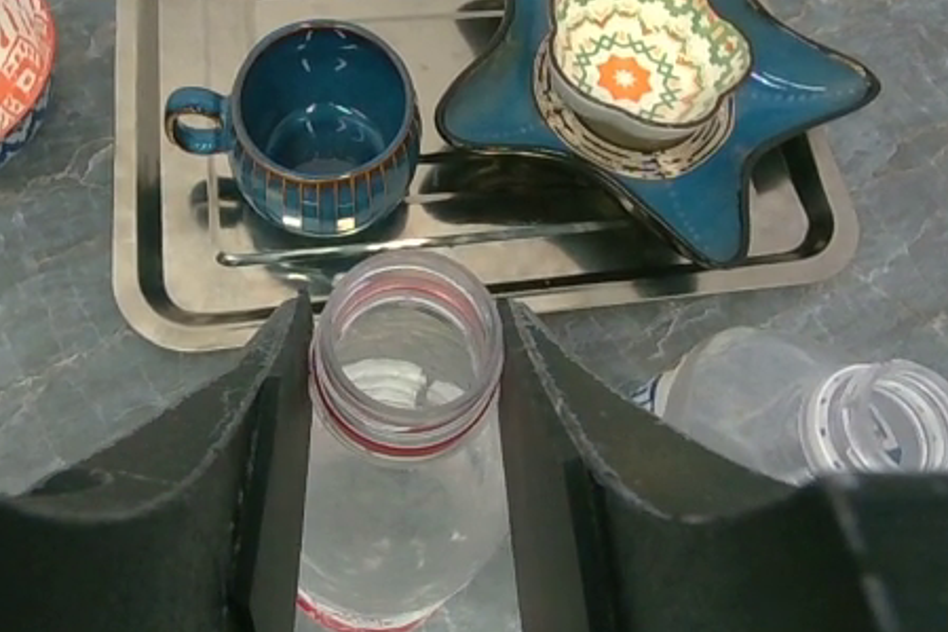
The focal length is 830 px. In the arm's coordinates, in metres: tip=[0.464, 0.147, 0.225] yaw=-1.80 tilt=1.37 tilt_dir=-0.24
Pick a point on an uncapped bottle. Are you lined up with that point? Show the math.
Uncapped bottle: pixel (391, 523)
Spot straight below the gripper: (407, 321)
Gap right in the image ≈ 0.000 m
Gap up in the image ≈ -0.029 m
Image right, in the arm's axes = (cos(yaw), sin(yaw)) = (cos(-1.80), sin(-1.80)) = (-0.227, -0.974)
Image up, in the arm's axes = (-sin(yaw), cos(yaw)) = (0.974, -0.227)
Move = gap right × image right + gap up × image up = 0.000 × (-0.227, -0.974) + (-0.029) × (0.974, -0.227) = (-0.028, 0.007) m
Target = tip + move = (0.464, 0.147) + (-0.028, 0.007) = (0.436, 0.154) m
Distance to move = √((-0.028)² + 0.007²) = 0.029 m
Lined up (within 0.02 m)? 0.029 ≥ 0.02, so no
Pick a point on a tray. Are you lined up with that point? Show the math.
Tray: pixel (136, 119)
Spot straight below the gripper: (407, 321)
Gap right in the image ≈ -0.114 m
Gap up in the image ≈ 0.167 m
Image right, in the arm's axes = (cos(yaw), sin(yaw)) = (cos(-1.80), sin(-1.80)) = (-0.227, -0.974)
Image up, in the arm's axes = (-sin(yaw), cos(yaw)) = (0.974, -0.227)
Move = gap right × image right + gap up × image up = -0.114 × (-0.227, -0.974) + 0.167 × (0.974, -0.227) = (0.189, 0.073) m
Target = tip + move = (0.464, 0.147) + (0.189, 0.073) = (0.653, 0.220) m
Distance to move = √(0.189² + 0.073²) = 0.203 m
Lined up (within 0.02 m)? 0.203 ≥ 0.02, so no
